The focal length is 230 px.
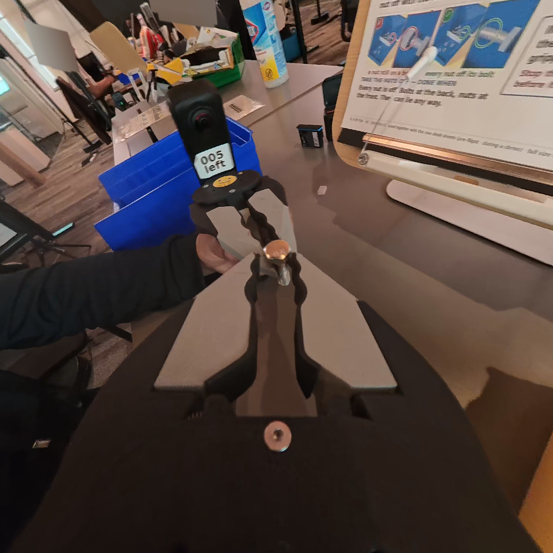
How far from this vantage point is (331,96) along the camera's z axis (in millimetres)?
453

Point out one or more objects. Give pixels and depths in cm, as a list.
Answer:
- bolt (281,269): 16.1 cm
- blue bin (149,194): 34.9 cm
- wipes canister (269,45): 68.5 cm
- small black box (310,136): 46.6 cm
- white stand (455,177): 20.5 cm

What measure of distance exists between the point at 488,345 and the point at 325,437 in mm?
232

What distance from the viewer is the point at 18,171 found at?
12.378 feet

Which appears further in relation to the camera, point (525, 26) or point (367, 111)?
point (367, 111)

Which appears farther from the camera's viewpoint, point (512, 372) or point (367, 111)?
point (367, 111)

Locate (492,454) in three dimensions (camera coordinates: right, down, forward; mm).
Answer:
(153, 126, 164)

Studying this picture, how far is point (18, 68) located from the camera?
13.327ft

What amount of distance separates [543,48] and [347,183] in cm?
23.9

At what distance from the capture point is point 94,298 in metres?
0.322

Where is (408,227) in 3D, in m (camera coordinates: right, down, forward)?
(0.170, -0.063, 0.297)

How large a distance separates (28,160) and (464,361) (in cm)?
656.1

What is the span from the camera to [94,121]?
309.6 cm

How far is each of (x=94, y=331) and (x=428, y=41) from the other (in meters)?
1.940

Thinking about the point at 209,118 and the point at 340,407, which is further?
the point at 209,118

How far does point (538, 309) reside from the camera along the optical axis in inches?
8.06

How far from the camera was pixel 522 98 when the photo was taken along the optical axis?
0.165 meters

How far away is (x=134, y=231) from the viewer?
374 mm
